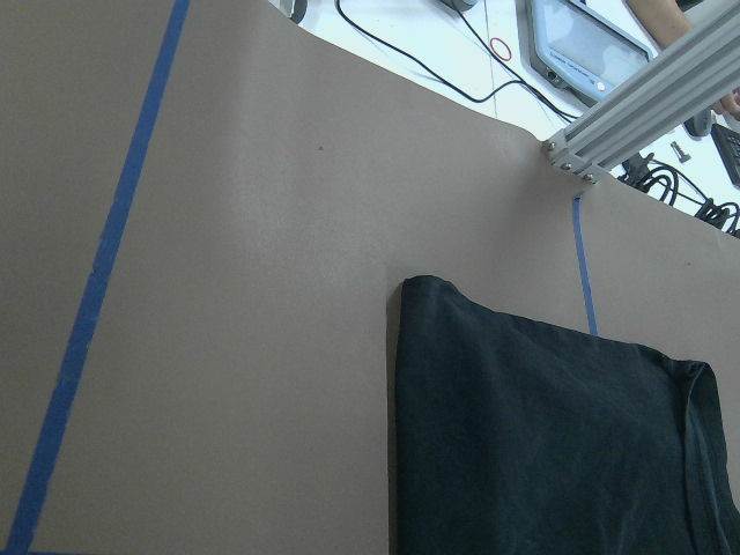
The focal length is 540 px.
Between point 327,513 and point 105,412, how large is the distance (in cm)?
13.3

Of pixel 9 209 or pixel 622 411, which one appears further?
pixel 622 411

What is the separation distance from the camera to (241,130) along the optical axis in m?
0.379

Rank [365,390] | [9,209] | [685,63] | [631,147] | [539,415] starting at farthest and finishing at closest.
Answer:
1. [631,147]
2. [685,63]
3. [539,415]
4. [365,390]
5. [9,209]

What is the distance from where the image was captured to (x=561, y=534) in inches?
14.58

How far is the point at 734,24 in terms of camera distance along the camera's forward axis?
1.331 feet

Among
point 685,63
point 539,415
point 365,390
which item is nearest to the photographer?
point 365,390

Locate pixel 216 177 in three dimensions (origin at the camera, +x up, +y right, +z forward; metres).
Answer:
(0.068, -0.101, 0.354)

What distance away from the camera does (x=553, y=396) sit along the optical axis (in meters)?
0.419

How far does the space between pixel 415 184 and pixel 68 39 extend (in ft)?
0.860

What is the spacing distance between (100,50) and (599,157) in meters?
0.447

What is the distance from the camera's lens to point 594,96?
837 millimetres

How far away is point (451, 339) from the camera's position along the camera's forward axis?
384 millimetres

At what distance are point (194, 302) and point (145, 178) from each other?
3.32 inches

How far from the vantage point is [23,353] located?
0.863ft

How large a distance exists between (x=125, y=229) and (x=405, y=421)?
208mm

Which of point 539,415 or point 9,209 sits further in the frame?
point 539,415

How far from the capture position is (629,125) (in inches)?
19.57

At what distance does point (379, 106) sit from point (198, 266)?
22.4 cm

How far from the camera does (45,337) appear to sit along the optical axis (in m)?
0.270

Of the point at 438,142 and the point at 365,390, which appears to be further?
the point at 438,142

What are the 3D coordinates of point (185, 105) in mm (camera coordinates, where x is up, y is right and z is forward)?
(118, -125, 364)

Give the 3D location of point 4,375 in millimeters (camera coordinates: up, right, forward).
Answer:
(-45, -175, 256)
